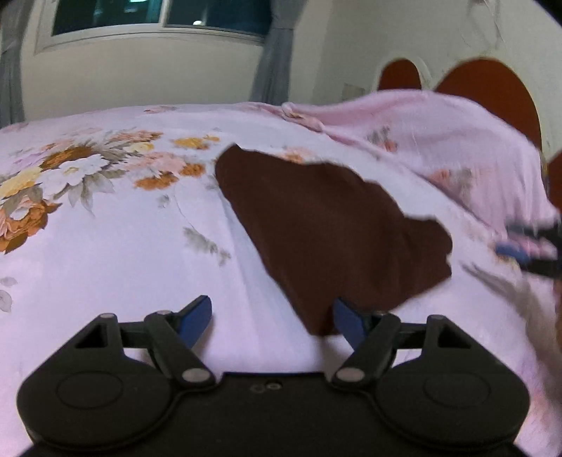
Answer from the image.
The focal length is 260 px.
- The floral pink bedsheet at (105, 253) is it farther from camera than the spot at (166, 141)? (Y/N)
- N
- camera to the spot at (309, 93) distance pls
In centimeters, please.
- approximately 177.9cm
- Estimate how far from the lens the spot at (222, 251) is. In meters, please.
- approximately 0.236m
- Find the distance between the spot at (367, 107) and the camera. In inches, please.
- approximately 27.1in
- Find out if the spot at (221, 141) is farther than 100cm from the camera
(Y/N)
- N
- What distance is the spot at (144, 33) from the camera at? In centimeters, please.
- approximately 108.4cm
